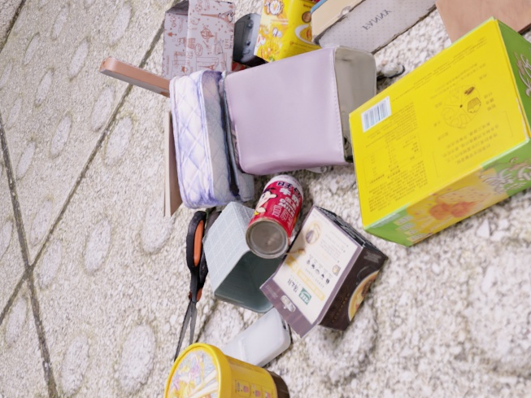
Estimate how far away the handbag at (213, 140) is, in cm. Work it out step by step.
Opposite edges: (197, 70), (220, 206)
Real span ≈ 19.4 cm
Span in pixels = √((220 − 197)² + (206 − 70)²) = 138 px
Focal length ≈ 750 px
Depth = focal length × real span ÷ span in pixels = 750 × 19.4 ÷ 138 = 105.4 cm
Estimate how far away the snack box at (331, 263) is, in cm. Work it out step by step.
Opposite edges: (356, 230), (292, 330)
Real span ≈ 13.9 cm
Span in pixels = √((356 − 292)² + (330 − 230)²) = 119 px
Depth = focal length × real span ÷ span in pixels = 750 × 13.9 ÷ 119 = 87.6 cm
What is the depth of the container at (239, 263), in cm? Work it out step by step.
Opposite edges: (242, 203), (243, 308)
Real span ≈ 13.8 cm
Span in pixels = √((243 − 242)² + (308 − 203)²) = 105 px
Depth = focal length × real span ÷ span in pixels = 750 × 13.8 ÷ 105 = 98.6 cm
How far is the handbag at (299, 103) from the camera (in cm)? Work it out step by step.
Opposite edges: (225, 93), (376, 93)
Real span ≈ 19.5 cm
Span in pixels = 376 − 225 = 151 px
Depth = focal length × real span ÷ span in pixels = 750 × 19.5 ÷ 151 = 96.9 cm
